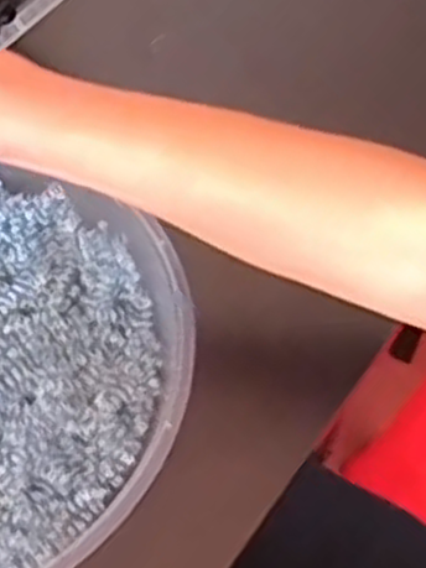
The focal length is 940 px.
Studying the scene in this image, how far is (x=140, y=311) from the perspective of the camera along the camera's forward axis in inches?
17.57

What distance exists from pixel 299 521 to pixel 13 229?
295 millimetres

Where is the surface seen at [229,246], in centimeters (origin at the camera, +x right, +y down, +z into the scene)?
(0.7, -1.6, 39.0)

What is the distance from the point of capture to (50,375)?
0.42m

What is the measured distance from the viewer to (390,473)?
3.670 feet

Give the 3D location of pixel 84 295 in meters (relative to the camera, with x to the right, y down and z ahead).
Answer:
(-0.061, 0.005, 0.450)

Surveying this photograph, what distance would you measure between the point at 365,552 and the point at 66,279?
301 millimetres

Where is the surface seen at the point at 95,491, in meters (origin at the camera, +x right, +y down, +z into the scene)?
(-0.048, 0.085, 0.400)

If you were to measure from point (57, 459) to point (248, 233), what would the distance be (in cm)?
12.6

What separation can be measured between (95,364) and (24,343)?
0.113 ft

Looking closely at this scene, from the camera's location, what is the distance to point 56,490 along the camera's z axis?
400 millimetres

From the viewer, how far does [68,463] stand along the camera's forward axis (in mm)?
404

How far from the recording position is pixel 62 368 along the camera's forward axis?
0.42 metres

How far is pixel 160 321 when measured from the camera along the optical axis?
44.3 cm

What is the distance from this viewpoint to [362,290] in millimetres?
383

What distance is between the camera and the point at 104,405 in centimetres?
41.4
